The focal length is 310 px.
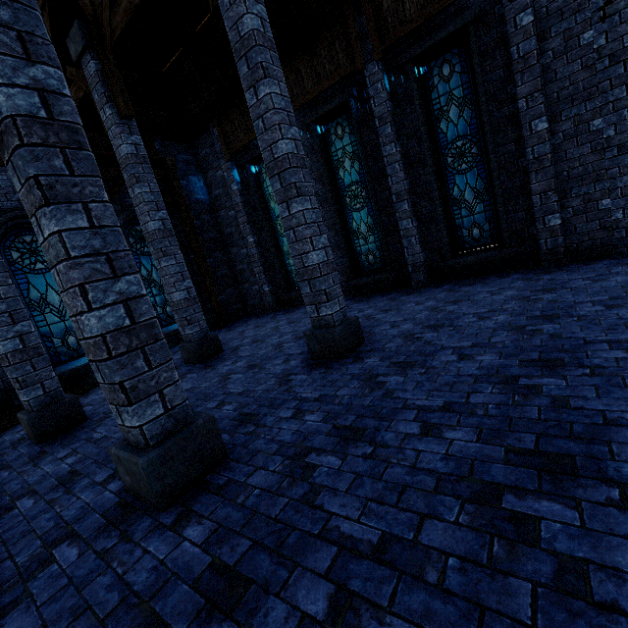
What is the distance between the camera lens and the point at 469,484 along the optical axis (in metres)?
2.03

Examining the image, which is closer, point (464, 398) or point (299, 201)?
point (464, 398)

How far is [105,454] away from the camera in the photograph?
3.99 m

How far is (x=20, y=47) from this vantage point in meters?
2.25

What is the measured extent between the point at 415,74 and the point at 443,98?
88 cm

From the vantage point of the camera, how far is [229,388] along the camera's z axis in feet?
16.9

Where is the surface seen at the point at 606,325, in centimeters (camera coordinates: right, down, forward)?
(336, 13, 360)

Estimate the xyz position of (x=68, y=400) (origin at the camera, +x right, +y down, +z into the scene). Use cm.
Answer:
(-418, 148, 534)

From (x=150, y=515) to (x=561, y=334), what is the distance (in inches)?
183

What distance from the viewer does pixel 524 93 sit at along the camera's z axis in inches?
251

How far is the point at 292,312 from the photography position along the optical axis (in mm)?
10914

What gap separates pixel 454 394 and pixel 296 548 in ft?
6.53

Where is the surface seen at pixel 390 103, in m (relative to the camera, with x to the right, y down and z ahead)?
(1.92, -5.30, 7.91)

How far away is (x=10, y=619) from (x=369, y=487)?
2454 millimetres

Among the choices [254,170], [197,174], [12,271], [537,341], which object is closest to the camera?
[537,341]

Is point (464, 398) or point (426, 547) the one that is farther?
point (464, 398)

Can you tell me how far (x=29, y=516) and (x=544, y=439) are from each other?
4.65 meters

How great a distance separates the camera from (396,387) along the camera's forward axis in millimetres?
3570

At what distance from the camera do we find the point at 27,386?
5031 millimetres

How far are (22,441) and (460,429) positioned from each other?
7047 millimetres

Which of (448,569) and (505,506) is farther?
(505,506)

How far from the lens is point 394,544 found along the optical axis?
1779 mm

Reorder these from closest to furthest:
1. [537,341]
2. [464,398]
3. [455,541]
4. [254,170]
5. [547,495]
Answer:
[455,541] < [547,495] < [464,398] < [537,341] < [254,170]
